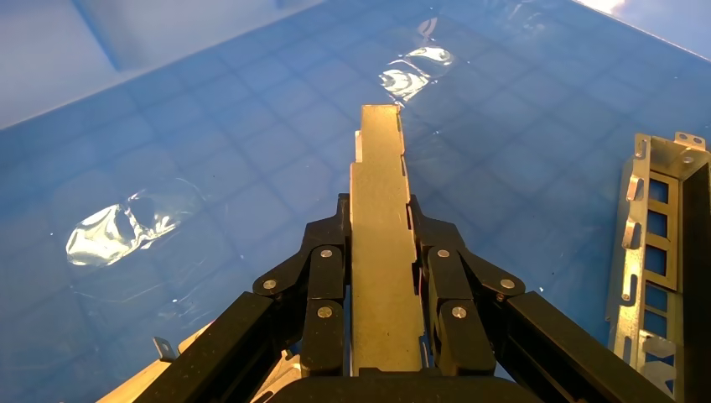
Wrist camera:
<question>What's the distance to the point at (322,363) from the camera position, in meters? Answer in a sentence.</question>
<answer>The point at (322,363) appears at a camera distance of 0.082 m.</answer>
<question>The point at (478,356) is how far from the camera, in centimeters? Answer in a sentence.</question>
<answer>Relative to the camera, the point at (478,356) sits at a depth of 8.4 cm.</answer>
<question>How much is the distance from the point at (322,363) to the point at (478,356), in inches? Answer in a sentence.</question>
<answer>Between the point at (322,363) and the point at (478,356), the distance is 1.4 in.</answer>
